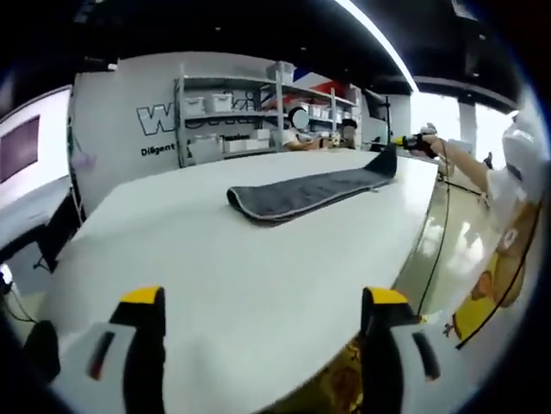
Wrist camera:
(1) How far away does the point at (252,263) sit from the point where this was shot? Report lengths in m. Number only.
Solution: 0.220
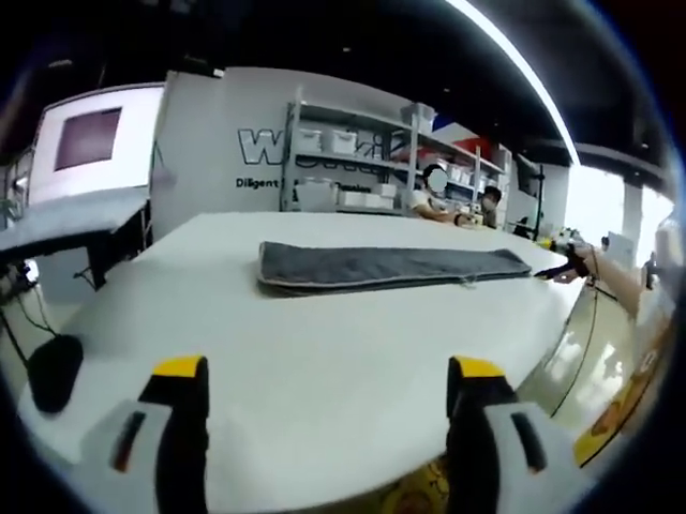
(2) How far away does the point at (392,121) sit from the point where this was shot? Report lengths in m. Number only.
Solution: 2.349
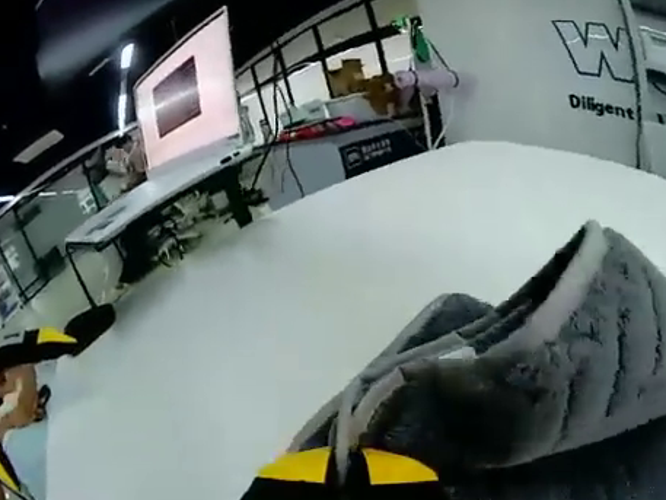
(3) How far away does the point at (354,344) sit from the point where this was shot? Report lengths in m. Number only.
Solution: 0.210
